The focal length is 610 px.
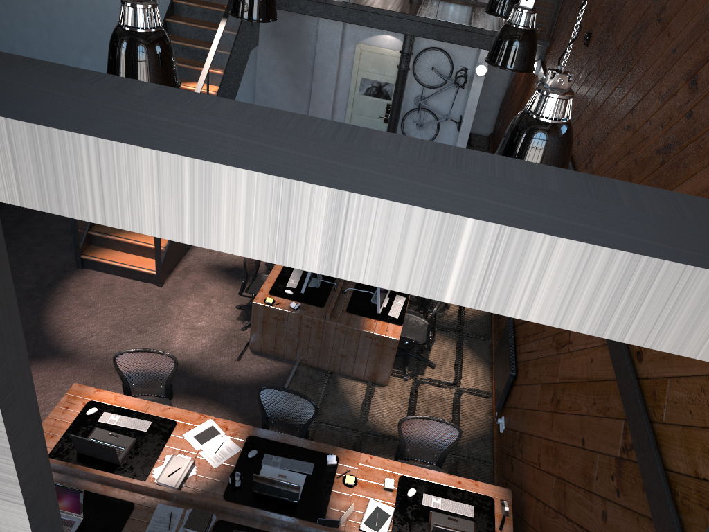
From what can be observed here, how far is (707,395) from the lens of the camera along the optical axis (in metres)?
2.84

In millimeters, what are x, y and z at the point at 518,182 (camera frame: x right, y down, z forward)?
(105, -53, 392)

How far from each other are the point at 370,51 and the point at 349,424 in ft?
24.2

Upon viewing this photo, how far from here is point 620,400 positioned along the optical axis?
3803 mm

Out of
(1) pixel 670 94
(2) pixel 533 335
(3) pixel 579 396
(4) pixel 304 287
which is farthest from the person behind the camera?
(4) pixel 304 287

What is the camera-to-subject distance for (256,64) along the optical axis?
1230 cm

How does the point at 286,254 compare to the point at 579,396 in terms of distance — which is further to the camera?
the point at 579,396

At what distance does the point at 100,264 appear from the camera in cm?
826

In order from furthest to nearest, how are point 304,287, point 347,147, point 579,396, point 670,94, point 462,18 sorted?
point 462,18 > point 304,287 > point 579,396 > point 670,94 > point 347,147

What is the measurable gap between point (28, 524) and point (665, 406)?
328 centimetres

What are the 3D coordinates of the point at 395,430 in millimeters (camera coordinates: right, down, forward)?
(447, 1815, 6778)

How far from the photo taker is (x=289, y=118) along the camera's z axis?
1.39ft

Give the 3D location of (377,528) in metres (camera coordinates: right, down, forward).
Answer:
(0.18, 2.10, 4.93)

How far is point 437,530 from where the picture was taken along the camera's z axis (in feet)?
15.6

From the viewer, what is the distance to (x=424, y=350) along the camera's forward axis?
7.97 m

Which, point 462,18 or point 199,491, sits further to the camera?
point 462,18

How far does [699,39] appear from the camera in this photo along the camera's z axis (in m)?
3.83

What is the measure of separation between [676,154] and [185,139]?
4.08 meters

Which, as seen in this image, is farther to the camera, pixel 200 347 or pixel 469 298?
pixel 200 347

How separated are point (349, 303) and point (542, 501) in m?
3.22

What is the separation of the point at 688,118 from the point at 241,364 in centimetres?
530

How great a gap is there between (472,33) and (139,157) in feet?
33.1

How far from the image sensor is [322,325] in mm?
7047
